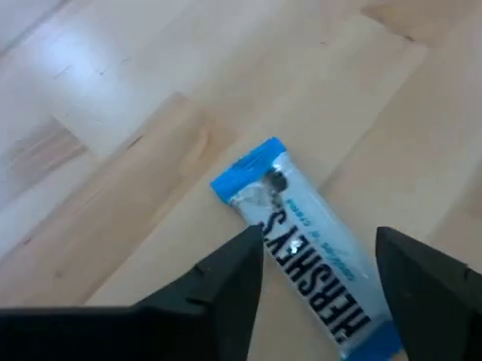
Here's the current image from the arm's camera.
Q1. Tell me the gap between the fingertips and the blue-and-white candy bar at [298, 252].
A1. Roughly 16mm.

